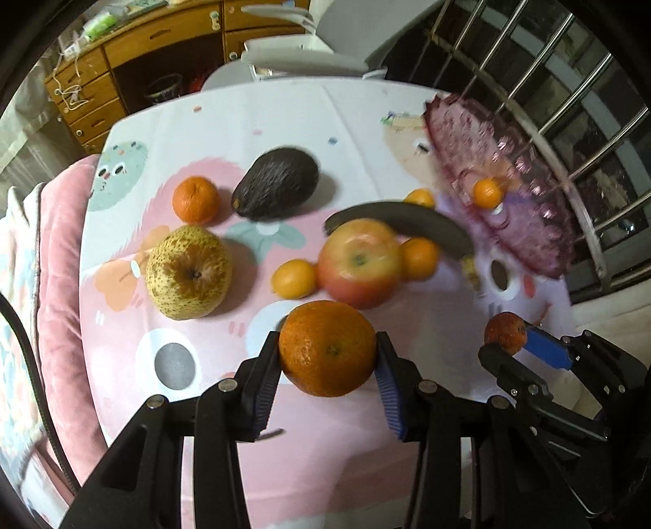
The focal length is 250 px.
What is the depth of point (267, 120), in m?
0.262
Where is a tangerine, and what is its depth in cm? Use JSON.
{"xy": [326, 342], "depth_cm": 9.5}
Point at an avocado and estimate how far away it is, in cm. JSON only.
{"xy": [281, 180], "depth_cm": 18.5}
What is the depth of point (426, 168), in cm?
27.7
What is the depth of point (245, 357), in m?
0.187
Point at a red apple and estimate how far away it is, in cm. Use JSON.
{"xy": [360, 263], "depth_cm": 16.9}
